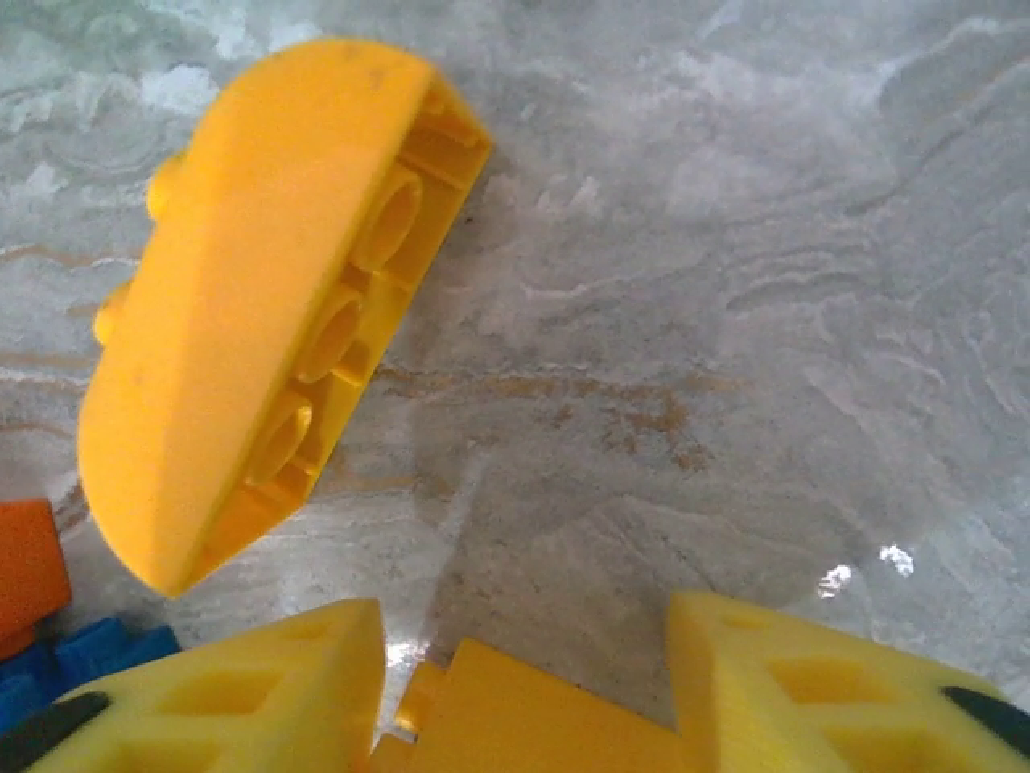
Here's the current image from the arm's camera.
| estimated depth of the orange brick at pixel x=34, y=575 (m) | 0.11 |
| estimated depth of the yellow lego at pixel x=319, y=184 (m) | 0.06 |
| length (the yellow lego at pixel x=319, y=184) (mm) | 61 |
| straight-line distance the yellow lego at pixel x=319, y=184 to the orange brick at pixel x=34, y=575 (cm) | 9 |
